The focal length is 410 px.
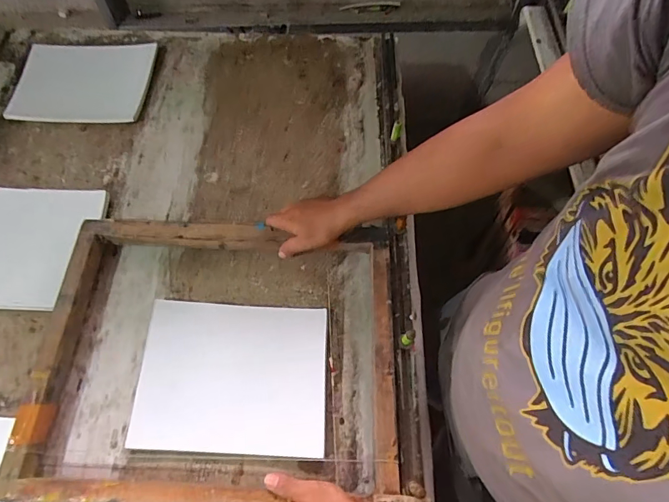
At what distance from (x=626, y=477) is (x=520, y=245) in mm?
939

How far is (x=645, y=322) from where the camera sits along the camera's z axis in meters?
0.247

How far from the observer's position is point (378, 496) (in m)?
0.500

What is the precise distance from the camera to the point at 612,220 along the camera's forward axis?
267 millimetres

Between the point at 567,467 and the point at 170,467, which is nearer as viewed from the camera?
the point at 567,467

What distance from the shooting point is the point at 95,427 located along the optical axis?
0.564 m

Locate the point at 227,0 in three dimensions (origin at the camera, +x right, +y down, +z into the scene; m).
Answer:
(-0.305, -0.707, 1.143)

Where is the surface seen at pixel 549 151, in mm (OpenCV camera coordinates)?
(200, -94, 399)

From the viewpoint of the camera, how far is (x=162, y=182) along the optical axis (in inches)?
29.42

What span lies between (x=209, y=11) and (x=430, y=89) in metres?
0.741

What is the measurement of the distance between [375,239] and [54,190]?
1.835 ft

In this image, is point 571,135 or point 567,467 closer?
point 567,467

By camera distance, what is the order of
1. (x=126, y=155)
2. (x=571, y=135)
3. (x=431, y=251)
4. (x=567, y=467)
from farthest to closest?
(x=431, y=251) → (x=126, y=155) → (x=571, y=135) → (x=567, y=467)

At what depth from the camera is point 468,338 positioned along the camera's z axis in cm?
46.3

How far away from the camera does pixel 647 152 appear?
248mm

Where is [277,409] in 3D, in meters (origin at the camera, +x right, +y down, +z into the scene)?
(-0.083, 0.227, 0.590)

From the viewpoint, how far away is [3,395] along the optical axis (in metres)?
0.573

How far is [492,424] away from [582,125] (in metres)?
0.272

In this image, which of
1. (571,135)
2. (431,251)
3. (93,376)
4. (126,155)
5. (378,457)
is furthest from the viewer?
(431,251)

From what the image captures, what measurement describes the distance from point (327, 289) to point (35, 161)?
60.2 cm

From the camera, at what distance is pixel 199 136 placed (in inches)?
31.05

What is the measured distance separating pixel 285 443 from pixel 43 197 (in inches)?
22.76
